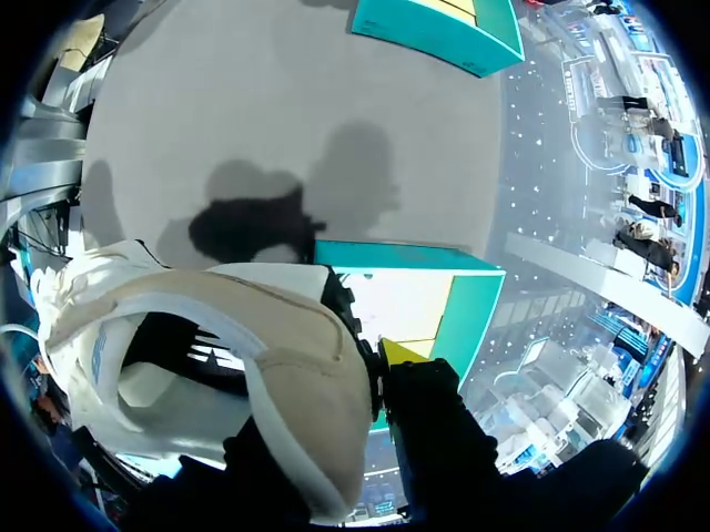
- nearer the camera, the spot at pixel 550,306 or the spot at pixel 191,195: The spot at pixel 191,195
- distance camera to the spot at pixel 485,293: 38 centimetres
- the spot at pixel 478,370 camera range: 62 centimetres
- the spot at pixel 447,328 camera depth: 47 centimetres
- the spot at pixel 233,214-the spot at pixel 372,316 closer to camera: The spot at pixel 233,214
- dist the spot at pixel 233,214 to the spot at pixel 191,195: 9 centimetres
- the spot at pixel 478,370 → the spot at pixel 485,293 length: 42 centimetres
